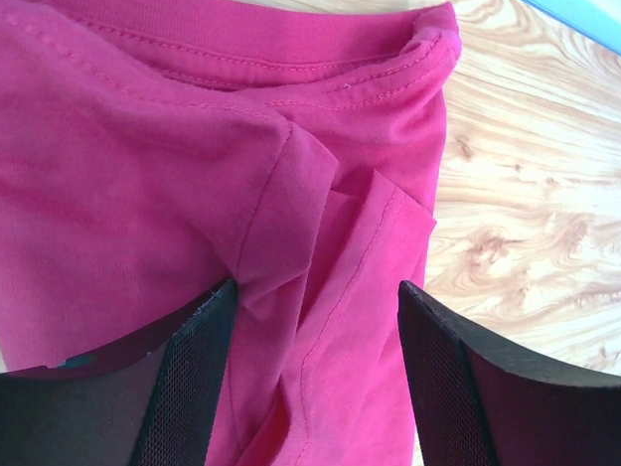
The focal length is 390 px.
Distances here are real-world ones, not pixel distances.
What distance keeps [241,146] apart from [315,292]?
0.218ft

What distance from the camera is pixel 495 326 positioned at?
26.2 cm

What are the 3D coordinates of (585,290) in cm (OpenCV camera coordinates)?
(24.1, 5.1, 33.0)

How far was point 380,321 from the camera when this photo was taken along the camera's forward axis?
179 mm

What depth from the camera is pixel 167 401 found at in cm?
8.2

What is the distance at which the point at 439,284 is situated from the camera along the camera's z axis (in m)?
0.223

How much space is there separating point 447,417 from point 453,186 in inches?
5.93

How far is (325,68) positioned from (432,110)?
2.22 inches

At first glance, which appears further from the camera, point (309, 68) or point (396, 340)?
point (396, 340)

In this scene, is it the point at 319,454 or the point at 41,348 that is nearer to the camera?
the point at 41,348

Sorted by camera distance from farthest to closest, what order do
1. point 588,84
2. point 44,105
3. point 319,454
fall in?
point 588,84, point 319,454, point 44,105

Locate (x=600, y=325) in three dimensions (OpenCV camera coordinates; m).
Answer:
(0.279, 0.089, 0.361)

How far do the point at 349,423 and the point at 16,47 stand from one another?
18.6 centimetres

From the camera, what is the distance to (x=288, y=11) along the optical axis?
143 mm

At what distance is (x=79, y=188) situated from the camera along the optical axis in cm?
11.7

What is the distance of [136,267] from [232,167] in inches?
1.79

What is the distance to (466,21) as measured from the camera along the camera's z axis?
7.86 inches

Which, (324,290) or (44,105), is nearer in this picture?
(44,105)

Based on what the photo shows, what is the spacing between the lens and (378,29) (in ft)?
0.531

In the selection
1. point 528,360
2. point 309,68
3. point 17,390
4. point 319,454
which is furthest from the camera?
point 319,454

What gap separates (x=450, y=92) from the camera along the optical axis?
0.202 metres

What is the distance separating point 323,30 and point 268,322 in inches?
4.51

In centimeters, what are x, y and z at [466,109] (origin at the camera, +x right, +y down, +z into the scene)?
(8.6, -6.8, 21.0)
